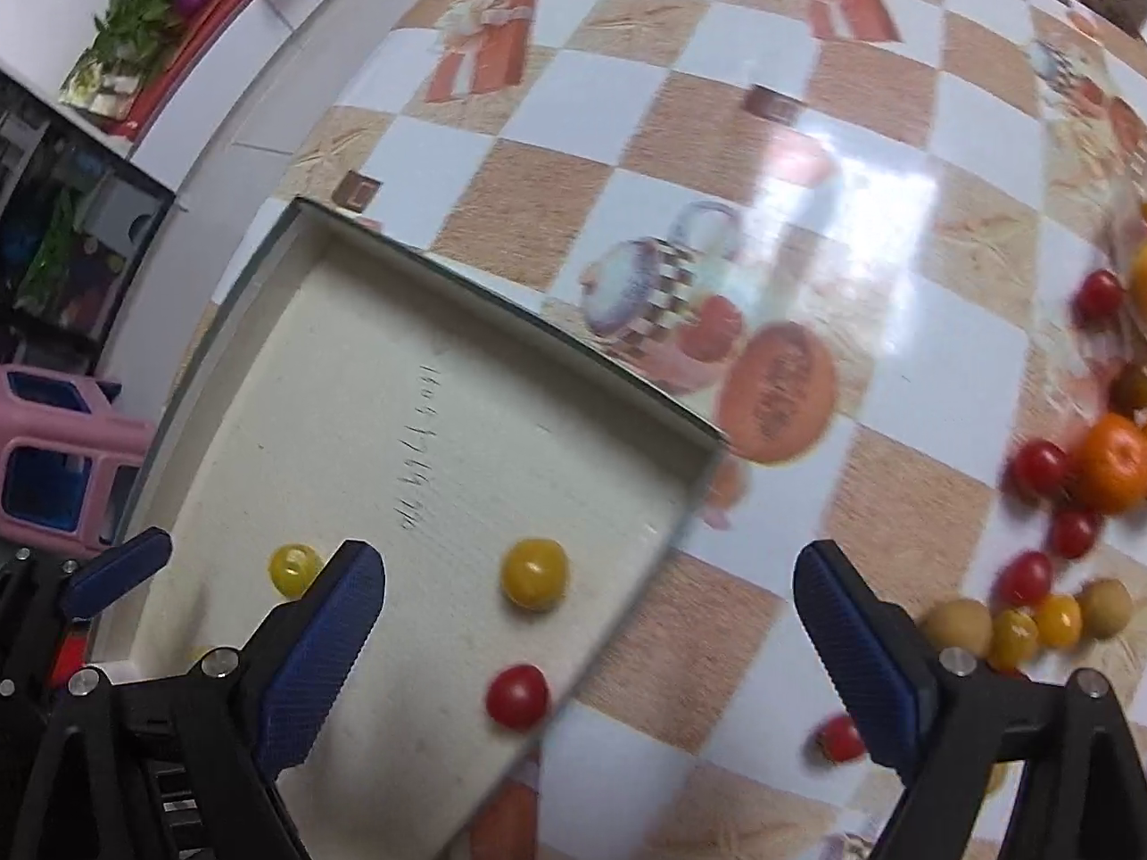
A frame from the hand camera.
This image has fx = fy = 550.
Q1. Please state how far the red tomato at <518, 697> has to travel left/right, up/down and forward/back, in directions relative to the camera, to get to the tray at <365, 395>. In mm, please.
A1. 69 left, 99 up and 53 forward

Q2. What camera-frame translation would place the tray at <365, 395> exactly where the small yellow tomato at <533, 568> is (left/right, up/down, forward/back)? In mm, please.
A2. 75 right, 55 down and 46 back

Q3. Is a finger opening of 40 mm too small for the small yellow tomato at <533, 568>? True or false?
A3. False

